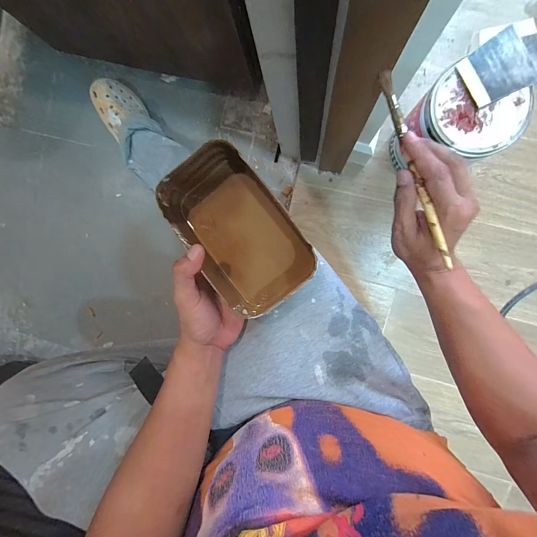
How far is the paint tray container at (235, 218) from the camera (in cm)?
31.3
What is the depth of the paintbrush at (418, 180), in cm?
28.0
